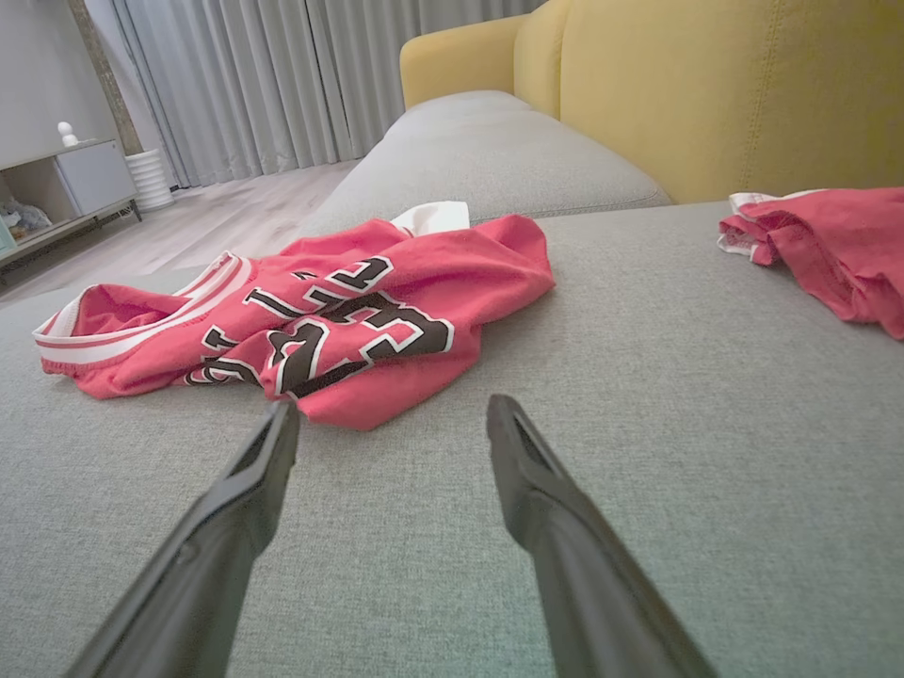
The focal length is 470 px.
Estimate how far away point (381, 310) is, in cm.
23.8
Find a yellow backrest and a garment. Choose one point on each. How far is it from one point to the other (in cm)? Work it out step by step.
Yellow backrest: pixel (750, 95), depth ≈ 49.2 cm
Garment: pixel (341, 321), depth ≈ 23.7 cm
Offset across the image ≈ 50.8 cm
Depth offset = 49.2 - 23.7 = 25.5 cm
Straight-line distance = √(offset across the image² + depth offset²) = √(50.8² + 25.5²) = 56.8 cm
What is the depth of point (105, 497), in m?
0.23
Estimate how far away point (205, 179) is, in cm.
384.6
